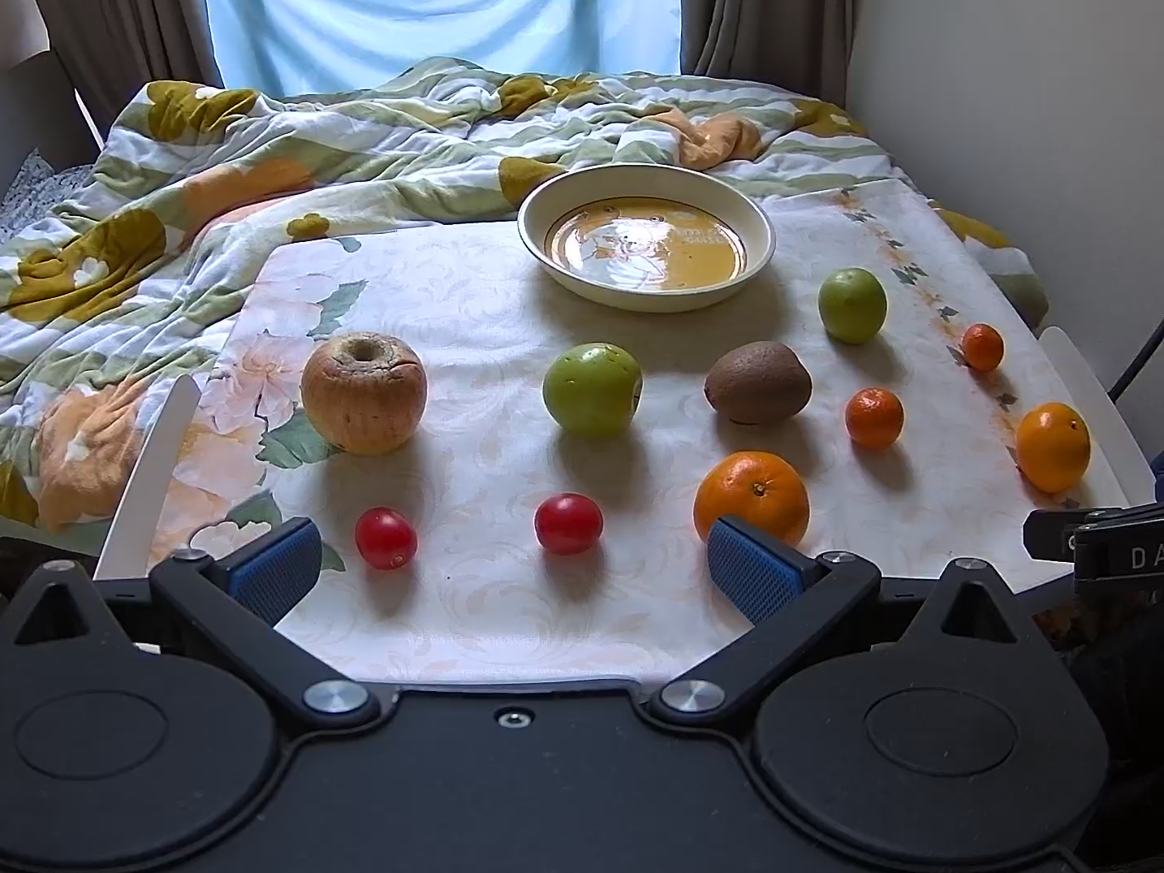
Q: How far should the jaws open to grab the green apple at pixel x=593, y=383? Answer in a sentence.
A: The breadth of the green apple at pixel x=593, y=383 is about 5.2 centimetres.
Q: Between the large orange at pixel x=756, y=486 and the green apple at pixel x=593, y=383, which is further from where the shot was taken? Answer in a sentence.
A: As for the green apple at pixel x=593, y=383 and the large orange at pixel x=756, y=486, the farther away is the green apple.
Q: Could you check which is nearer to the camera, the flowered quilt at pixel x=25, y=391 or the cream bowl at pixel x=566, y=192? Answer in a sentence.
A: In this photo, of the flowered quilt at pixel x=25, y=391 and the cream bowl at pixel x=566, y=192, the one closer to the camera is the cream bowl.
